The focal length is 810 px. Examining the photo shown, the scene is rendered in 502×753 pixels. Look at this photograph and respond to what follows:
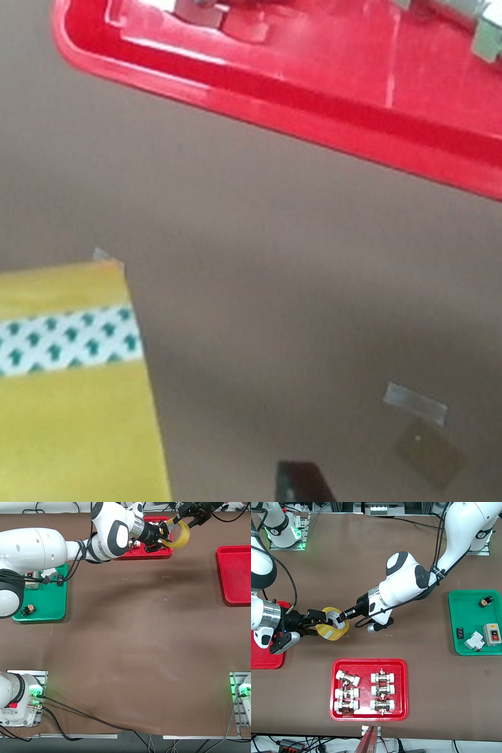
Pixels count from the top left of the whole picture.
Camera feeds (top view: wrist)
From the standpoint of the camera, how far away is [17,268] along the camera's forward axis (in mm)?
565

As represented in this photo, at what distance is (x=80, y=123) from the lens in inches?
20.70

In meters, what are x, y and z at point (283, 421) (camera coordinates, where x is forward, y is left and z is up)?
(0.465, -0.016, -0.095)

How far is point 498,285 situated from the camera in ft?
1.32

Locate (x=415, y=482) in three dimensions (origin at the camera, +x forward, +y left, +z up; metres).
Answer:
(0.429, -0.080, -0.115)

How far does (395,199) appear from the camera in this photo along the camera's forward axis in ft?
1.39

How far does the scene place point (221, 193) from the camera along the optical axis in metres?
0.47

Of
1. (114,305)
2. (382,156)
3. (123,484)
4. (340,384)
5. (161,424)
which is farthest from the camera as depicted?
(161,424)

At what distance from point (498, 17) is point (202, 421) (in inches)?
11.07

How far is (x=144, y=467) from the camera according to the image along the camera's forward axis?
0.15 m

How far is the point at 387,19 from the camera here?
41.4 centimetres

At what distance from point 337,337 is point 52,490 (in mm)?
305

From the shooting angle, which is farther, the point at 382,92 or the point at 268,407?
the point at 268,407

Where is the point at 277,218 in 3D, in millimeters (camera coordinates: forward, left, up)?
(458, -13, 18)

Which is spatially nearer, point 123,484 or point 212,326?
point 123,484

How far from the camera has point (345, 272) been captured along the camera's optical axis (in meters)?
0.44

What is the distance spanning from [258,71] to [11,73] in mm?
207

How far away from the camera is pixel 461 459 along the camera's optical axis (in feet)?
1.37

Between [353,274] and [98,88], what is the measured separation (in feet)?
0.68

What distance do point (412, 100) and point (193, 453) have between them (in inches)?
9.58

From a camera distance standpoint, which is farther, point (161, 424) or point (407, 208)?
point (161, 424)

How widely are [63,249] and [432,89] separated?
0.873ft

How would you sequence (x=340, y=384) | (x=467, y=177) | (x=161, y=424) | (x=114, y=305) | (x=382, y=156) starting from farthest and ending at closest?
(x=161, y=424), (x=340, y=384), (x=382, y=156), (x=467, y=177), (x=114, y=305)
